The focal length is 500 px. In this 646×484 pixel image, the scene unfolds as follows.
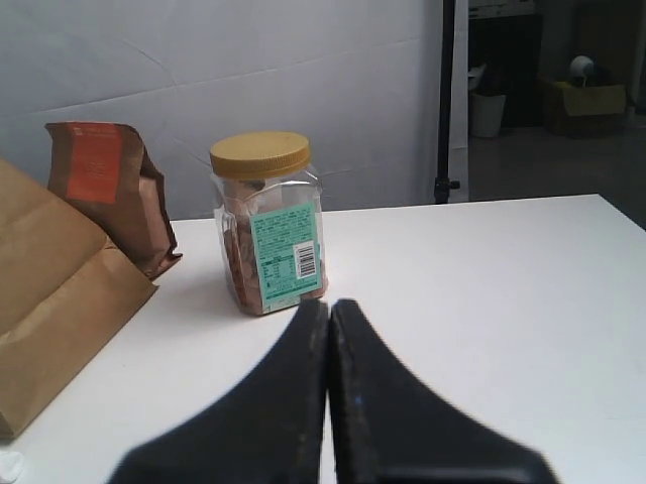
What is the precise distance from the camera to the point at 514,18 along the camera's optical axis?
2792mm

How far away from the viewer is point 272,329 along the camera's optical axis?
482 millimetres

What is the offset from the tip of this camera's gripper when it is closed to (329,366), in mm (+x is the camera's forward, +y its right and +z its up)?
(-17, 0, 4)

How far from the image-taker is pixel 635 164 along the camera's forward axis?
248.9cm

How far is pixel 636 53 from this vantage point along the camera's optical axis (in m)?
2.642

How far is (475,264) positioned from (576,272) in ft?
0.327

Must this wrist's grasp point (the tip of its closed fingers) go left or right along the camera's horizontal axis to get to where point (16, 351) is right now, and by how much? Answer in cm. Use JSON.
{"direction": "left", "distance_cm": 23.4}

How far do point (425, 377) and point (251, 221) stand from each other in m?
0.201

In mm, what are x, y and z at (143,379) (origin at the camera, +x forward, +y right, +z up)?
(430, -153, -135)

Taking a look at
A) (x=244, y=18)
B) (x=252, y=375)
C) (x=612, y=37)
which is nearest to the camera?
(x=252, y=375)

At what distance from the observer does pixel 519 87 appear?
9.625 feet

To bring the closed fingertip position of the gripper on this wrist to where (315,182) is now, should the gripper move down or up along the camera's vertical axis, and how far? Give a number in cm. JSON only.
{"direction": "up", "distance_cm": 7.2}

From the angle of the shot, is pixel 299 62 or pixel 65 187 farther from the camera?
pixel 299 62

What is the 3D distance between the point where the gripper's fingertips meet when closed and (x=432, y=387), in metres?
0.297

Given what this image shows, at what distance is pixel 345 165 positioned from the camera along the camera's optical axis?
0.935 m

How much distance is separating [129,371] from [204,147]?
0.557m

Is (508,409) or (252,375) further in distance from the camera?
(508,409)

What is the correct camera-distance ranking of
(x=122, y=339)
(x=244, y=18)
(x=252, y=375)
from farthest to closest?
(x=244, y=18)
(x=122, y=339)
(x=252, y=375)

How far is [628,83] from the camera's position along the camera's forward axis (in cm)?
270.5

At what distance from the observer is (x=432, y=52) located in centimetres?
84.4

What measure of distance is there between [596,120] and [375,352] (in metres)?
3.129

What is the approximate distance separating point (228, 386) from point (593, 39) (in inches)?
120.59

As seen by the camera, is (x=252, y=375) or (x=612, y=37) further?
(x=612, y=37)

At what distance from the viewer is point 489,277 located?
0.523 meters

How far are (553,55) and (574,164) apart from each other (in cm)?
73.1

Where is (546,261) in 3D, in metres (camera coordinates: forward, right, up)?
(0.544, 0.244, -0.043)

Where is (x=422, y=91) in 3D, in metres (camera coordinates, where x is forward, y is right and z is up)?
(0.872, 0.176, 0.229)
